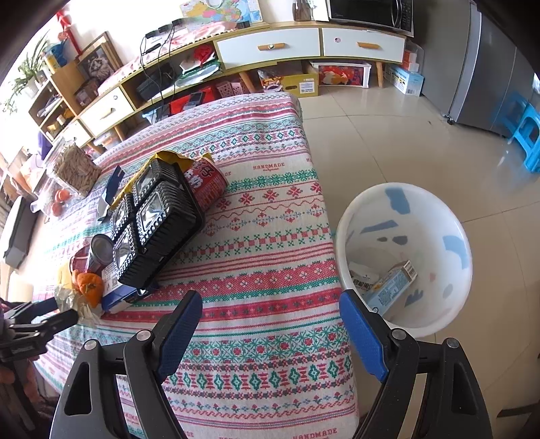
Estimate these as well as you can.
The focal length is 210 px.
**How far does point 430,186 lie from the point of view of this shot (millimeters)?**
Roughly 563 mm

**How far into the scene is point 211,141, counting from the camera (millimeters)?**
Roughly 304 mm

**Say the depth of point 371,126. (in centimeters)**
Roughly 72.1 cm

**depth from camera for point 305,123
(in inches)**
Roughly 30.6 in

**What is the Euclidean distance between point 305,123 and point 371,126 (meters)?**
Roughly 0.288 m

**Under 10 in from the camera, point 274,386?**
Yep

